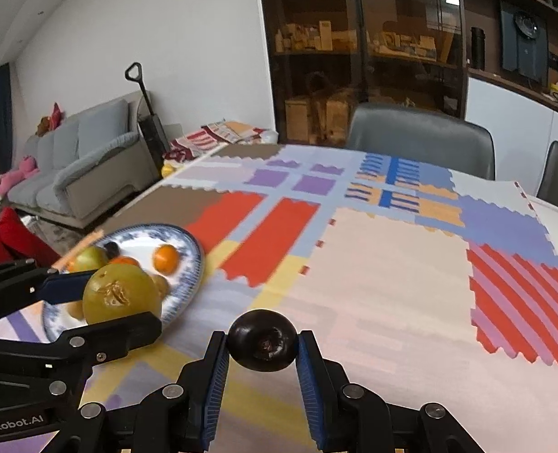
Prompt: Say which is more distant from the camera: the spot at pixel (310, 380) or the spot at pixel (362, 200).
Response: the spot at pixel (362, 200)

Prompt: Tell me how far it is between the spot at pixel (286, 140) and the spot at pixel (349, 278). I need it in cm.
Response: approximately 119.7 cm

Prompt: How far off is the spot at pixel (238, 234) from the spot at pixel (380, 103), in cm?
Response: approximately 50.1 cm

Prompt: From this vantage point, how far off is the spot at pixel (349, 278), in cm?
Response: approximately 27.5 cm

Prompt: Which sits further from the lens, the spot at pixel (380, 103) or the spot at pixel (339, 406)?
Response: the spot at pixel (380, 103)

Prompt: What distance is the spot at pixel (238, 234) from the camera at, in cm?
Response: approximately 35.3 cm

